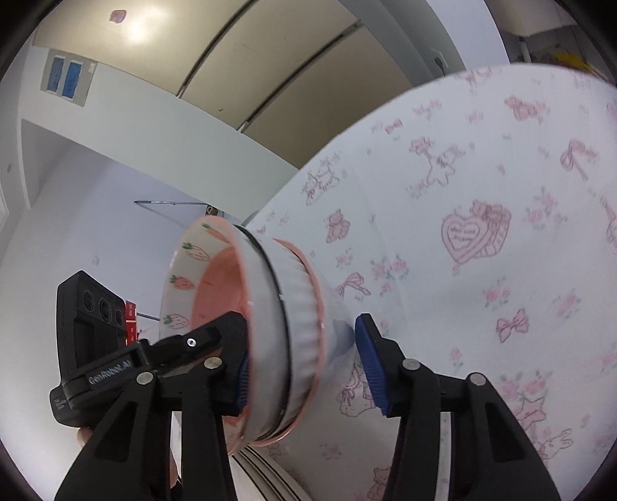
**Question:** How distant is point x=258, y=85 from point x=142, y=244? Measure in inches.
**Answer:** 98.4 inches.

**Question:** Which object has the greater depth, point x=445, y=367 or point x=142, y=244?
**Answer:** Point x=142, y=244.

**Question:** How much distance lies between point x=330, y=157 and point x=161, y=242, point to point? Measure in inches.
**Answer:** 112.6 inches.

